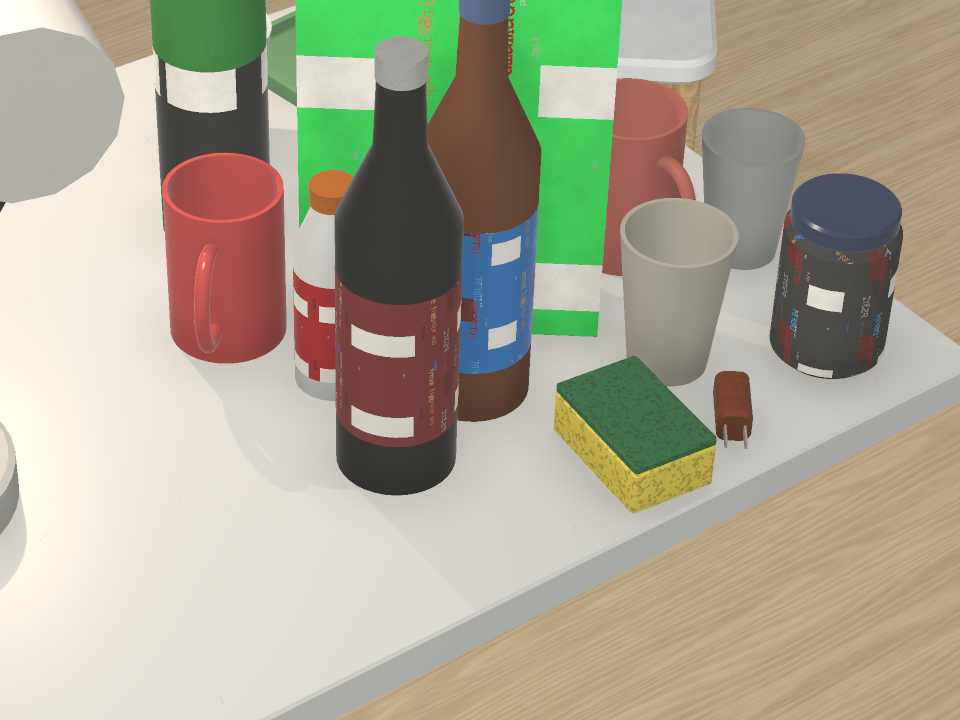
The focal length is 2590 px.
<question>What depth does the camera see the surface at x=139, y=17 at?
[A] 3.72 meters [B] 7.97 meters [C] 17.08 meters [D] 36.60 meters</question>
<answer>A</answer>
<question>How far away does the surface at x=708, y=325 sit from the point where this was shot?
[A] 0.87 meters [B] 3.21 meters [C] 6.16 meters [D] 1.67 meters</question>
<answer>D</answer>
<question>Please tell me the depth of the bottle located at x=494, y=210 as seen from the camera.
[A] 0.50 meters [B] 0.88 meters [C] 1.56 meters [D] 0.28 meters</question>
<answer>C</answer>
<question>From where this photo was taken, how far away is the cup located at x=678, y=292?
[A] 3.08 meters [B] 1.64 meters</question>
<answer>B</answer>
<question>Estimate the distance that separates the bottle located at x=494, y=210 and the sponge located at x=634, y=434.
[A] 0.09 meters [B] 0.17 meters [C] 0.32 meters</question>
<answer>B</answer>
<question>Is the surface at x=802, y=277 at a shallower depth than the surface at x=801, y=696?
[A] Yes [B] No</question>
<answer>A</answer>
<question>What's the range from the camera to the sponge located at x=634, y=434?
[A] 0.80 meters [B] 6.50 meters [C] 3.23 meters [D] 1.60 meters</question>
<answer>D</answer>
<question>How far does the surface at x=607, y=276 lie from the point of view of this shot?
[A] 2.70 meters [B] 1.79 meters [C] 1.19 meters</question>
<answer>B</answer>
